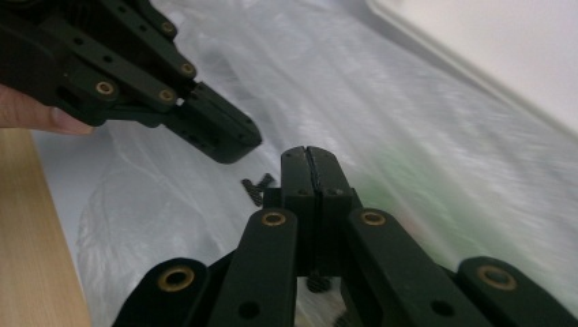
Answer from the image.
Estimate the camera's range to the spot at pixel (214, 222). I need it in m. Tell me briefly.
Around 0.173 m.
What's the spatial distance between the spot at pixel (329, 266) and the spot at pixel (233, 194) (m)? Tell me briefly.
Approximately 0.104 m.
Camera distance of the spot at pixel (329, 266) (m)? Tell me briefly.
Roughly 0.082 m from the viewpoint.
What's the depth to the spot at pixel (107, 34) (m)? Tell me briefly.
About 0.133 m.
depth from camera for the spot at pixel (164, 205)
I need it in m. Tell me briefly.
Roughly 0.185 m from the viewpoint.
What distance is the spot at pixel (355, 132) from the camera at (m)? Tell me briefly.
That's 0.169 m.
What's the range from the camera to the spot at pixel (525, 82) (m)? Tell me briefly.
About 0.152 m.
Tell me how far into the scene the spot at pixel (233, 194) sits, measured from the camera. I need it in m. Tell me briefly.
Estimated at 0.176 m.
